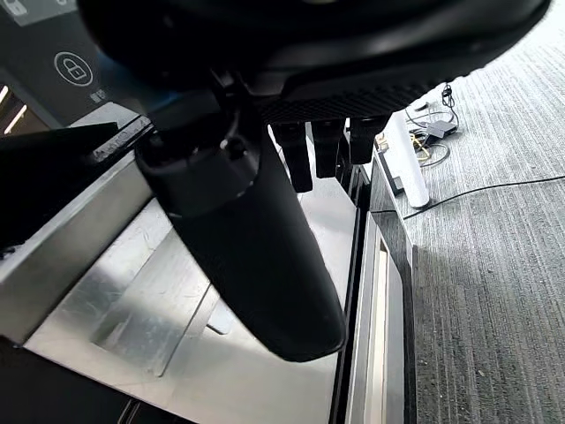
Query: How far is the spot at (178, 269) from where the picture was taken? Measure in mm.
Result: 133
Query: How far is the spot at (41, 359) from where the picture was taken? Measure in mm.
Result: 80
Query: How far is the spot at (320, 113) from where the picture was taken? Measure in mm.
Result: 71
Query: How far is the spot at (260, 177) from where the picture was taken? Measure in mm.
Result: 59
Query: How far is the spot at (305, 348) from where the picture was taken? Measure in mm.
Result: 80
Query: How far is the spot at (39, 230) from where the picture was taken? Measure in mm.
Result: 94
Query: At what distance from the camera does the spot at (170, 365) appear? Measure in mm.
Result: 118
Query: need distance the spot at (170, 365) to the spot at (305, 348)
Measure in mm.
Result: 73
